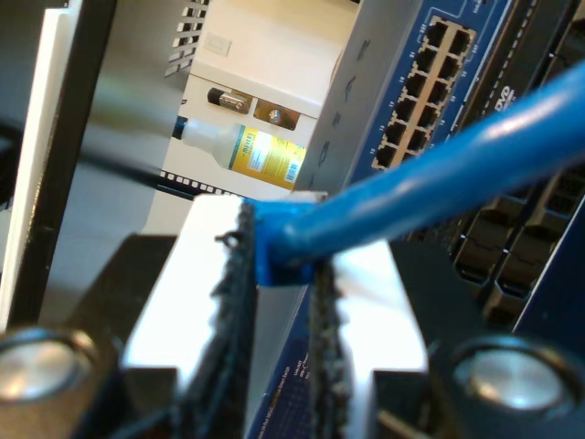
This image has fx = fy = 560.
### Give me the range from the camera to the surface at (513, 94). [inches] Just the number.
12.2

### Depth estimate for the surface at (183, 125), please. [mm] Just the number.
797

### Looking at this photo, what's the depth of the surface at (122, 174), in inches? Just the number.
17.8

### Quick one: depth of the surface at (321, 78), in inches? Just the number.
107.1

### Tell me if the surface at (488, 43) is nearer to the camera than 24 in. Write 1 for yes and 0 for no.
1

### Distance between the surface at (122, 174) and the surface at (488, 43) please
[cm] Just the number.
29.3

